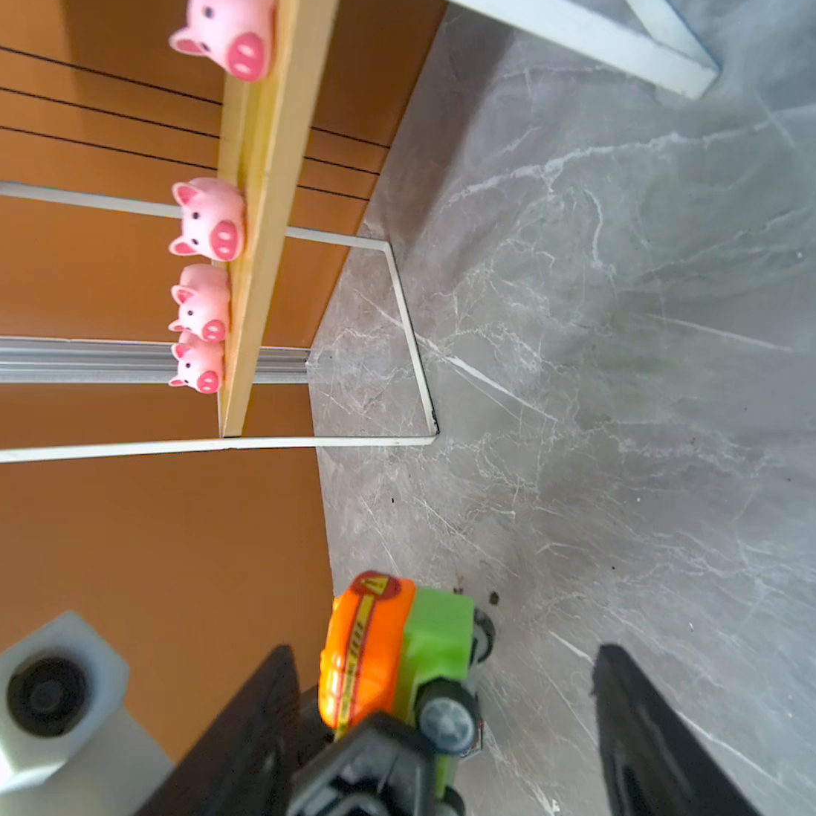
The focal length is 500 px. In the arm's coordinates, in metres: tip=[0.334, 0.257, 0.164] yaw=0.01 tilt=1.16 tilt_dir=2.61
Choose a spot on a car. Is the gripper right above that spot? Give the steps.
Car: pixel (390, 664)
Where the gripper would land: (465, 662)
Error right in the picture ≈ -0.011 m
Error up in the picture ≈ -0.003 m
Picture right, in the arm's axes = (cos(yaw), sin(yaw)) = (cos(0.01), sin(0.01)) = (1.000, 0.010)
Picture up, in the arm's axes = (-sin(yaw), cos(yaw)) = (-0.010, 1.000)
Move = error right · picture right + error up · picture up = -0.011 · (1.000, 0.010) + (-0.003) · (-0.010, 1.000) = (-0.011, -0.003) m
Goal = tip + move = (0.334, 0.257) + (-0.011, -0.003) = (0.323, 0.254) m
Length of the move = √((-0.011)² + (-0.003)²) = 0.011 m
Lined up (within 0.02 m)? 0.011 < 0.02, so yes
